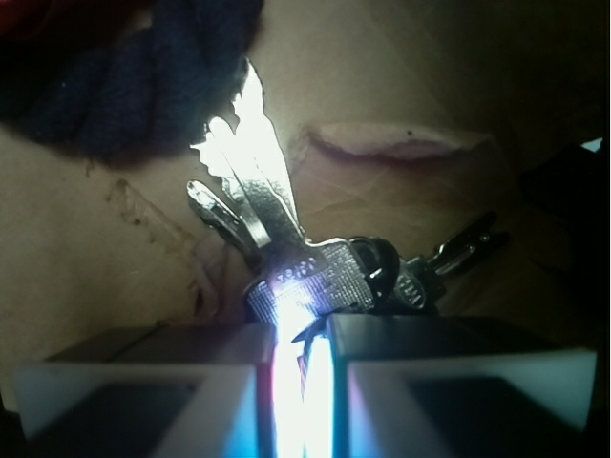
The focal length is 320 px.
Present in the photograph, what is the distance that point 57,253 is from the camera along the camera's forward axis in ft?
0.215

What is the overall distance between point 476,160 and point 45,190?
0.095 m

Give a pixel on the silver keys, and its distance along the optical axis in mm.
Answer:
[286, 248], 66 mm

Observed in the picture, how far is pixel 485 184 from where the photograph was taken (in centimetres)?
7.2

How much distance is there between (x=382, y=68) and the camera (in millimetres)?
68

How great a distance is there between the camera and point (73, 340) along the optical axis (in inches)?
2.72

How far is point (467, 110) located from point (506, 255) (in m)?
0.036

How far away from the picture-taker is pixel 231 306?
0.073m

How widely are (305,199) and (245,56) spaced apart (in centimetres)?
3.2

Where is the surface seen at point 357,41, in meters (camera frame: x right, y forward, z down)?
(0.014, 0.066, -0.041)

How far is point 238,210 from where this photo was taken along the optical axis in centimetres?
6.7

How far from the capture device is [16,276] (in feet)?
0.212

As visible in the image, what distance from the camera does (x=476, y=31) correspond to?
0.065 meters

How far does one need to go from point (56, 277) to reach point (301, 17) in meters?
0.077

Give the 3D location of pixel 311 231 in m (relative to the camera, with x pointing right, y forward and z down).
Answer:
(0.005, 0.070, -0.001)
